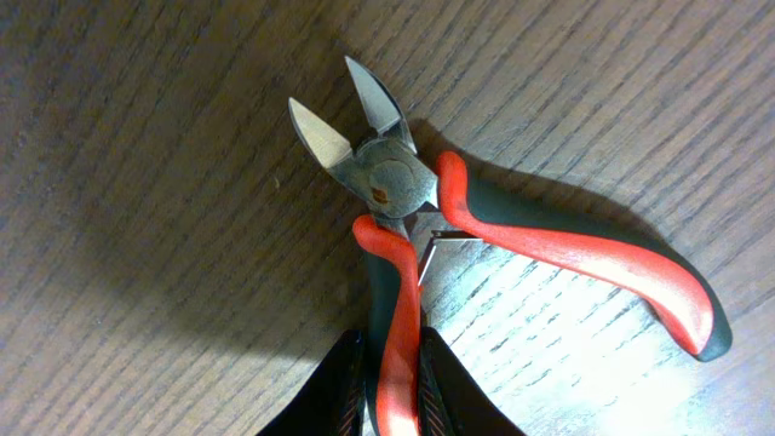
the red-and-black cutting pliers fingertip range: 0.009m
